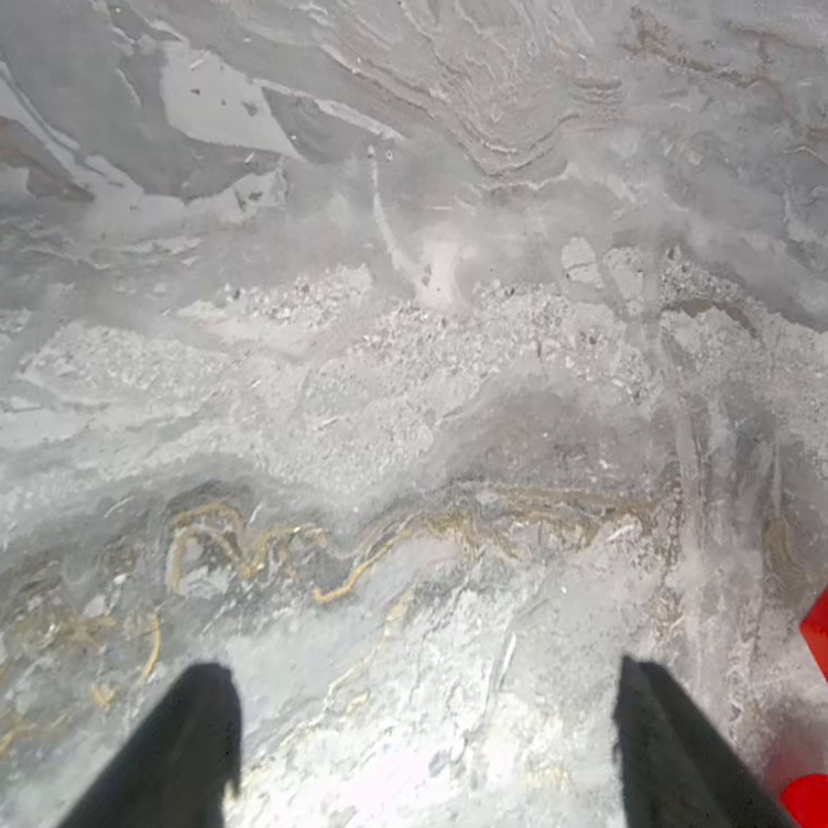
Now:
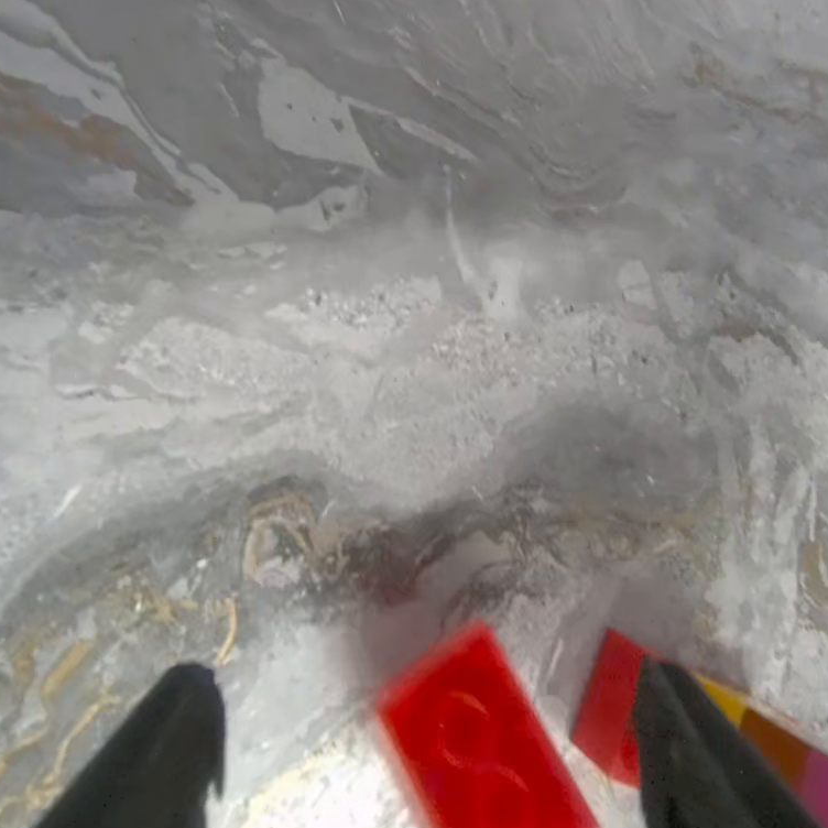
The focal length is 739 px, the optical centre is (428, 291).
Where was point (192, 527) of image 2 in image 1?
[107, 542]
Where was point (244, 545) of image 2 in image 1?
[166, 557]
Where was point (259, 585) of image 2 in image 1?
[183, 597]
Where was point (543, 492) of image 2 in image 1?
[489, 484]
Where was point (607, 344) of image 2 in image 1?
[552, 326]
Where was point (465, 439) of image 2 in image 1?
[402, 433]
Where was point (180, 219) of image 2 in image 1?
[79, 217]
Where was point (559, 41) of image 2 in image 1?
[489, 10]
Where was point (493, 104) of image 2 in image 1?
[420, 80]
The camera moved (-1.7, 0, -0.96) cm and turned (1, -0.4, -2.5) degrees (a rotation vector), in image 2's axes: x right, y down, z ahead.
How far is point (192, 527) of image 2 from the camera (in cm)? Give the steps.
Match in image 1: (107, 542)
Lens distortion: small, but non-square pixels can throw off triangulation
Estimated depth ~ 17.4 cm
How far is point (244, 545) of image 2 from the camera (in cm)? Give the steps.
Match in image 1: (166, 557)
Lens distortion: small, but non-square pixels can throw off triangulation
Estimated depth ~ 17.8 cm
